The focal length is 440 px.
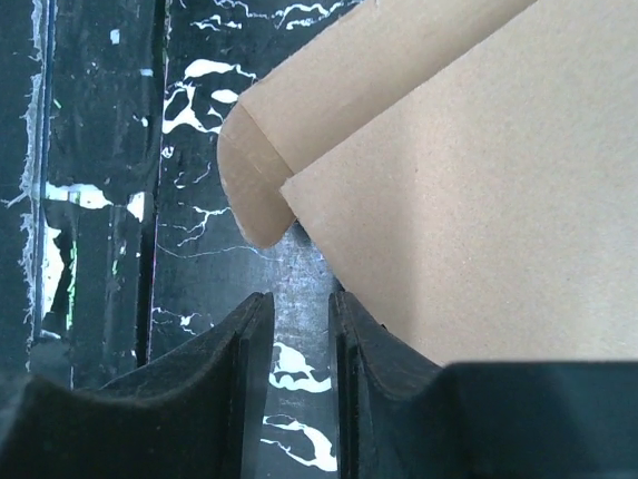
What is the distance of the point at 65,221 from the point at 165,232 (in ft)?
0.206

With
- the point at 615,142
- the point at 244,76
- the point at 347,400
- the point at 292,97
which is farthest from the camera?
the point at 244,76

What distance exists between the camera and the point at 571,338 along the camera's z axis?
0.458 feet

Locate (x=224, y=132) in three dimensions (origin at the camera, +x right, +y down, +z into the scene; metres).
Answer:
(-0.040, -0.046, 0.188)

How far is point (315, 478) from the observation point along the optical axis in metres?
0.217

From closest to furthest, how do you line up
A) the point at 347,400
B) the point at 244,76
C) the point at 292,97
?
the point at 347,400 → the point at 292,97 → the point at 244,76

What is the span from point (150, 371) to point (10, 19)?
0.271 meters

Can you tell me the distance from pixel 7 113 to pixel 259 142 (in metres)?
0.162

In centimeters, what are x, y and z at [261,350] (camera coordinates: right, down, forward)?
(-1.6, 3.0, 11.9)

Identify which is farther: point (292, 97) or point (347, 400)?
point (292, 97)

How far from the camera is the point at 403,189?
150mm

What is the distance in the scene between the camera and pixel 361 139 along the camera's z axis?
15.3cm

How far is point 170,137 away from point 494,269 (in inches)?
6.89

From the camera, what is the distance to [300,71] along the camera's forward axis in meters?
0.196

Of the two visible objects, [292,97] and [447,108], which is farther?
[292,97]

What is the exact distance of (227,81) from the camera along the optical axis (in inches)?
9.00

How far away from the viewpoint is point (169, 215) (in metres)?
0.233

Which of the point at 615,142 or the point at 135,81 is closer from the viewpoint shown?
the point at 615,142

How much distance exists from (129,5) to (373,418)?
26.3cm

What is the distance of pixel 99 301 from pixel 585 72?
0.248 metres

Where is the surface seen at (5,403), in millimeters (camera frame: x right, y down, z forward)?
(-23, 12, 31)

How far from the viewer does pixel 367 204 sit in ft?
0.499

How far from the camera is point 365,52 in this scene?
19.5 cm
